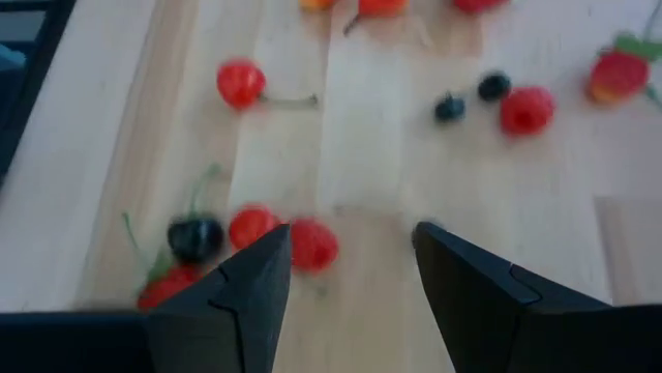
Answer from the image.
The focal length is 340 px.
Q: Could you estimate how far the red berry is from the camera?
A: 14.6 centimetres
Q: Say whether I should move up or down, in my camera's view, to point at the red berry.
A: down
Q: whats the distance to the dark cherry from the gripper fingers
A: 8.3 centimetres
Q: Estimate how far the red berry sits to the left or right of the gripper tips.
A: 1.8 centimetres left
